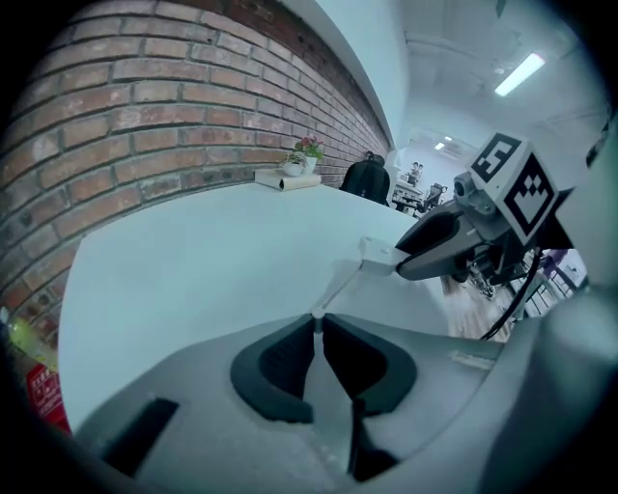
<question>Could you estimate how far the point at 390,137 is from the camera? Answer in centimetres.</question>
<answer>approx. 180 cm</answer>
<question>Tell me how far into the scene the point at 303,269 sits, measured from the camera. Answer in centimetres.</question>
<answer>approx. 18 cm</answer>
<question>Which is closer to the camera if you compare the point at 424,154 and the point at 363,267?</question>
<answer>the point at 363,267</answer>
<question>Identify whichever of the point at 425,158 and the point at 209,262 lies farther from the camera.</question>
<answer>the point at 425,158</answer>
